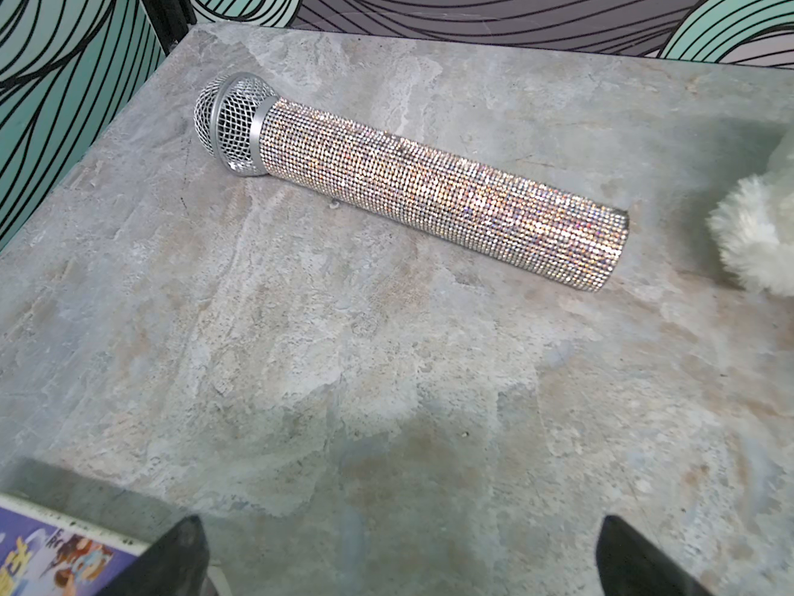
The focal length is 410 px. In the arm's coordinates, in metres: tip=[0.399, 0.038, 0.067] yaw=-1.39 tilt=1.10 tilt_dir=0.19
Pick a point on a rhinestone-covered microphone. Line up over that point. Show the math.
Rhinestone-covered microphone: at (413, 189)
Where the gripper would land: (401, 563)
Error right in the picture ≈ 0.007 m
Error up in the picture ≈ 0.142 m
Picture right, in the arm's axes = (cos(yaw), sin(yaw)) = (cos(-1.39), sin(-1.39)) = (0.180, -0.984)
Picture up, in the arm's axes = (-sin(yaw), cos(yaw)) = (0.984, 0.180)
Move = error right × picture right + error up × picture up = 0.007 × (0.180, -0.984) + 0.142 × (0.984, 0.180) = (0.141, 0.019) m
Goal = tip + move = (0.399, 0.038) + (0.141, 0.019) = (0.540, 0.057) m
Distance to move = √(0.141² + 0.019²) = 0.142 m
Lined up to begin with (within 0.02 m)? 0.142 ≥ 0.02, so no
